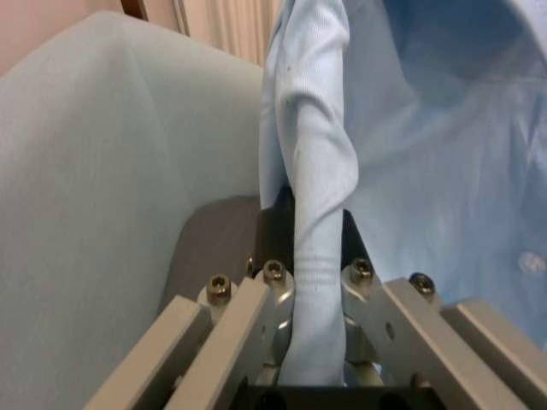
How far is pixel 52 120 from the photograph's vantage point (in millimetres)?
430

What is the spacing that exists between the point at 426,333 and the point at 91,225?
1.767 feet

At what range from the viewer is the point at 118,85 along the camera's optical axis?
542 millimetres

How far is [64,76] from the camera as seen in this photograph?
466mm

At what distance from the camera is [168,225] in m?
0.687

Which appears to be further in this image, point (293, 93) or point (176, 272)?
point (176, 272)

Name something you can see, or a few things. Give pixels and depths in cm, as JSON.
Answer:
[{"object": "shirt", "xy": [316, 213], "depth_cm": 10.4}]

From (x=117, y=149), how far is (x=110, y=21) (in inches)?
8.25

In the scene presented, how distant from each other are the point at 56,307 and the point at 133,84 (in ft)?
1.130

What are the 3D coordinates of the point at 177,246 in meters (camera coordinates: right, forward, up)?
(-0.240, 0.708, -0.076)

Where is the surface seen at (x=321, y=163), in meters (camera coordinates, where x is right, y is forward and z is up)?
(0.019, 0.107, 0.012)

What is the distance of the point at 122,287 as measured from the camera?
54.9 centimetres

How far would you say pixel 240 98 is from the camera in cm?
59.3

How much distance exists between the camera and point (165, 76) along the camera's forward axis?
587 mm

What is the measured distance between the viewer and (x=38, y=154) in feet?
1.317

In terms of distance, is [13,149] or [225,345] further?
[13,149]

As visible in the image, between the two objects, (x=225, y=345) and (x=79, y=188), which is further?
(x=79, y=188)
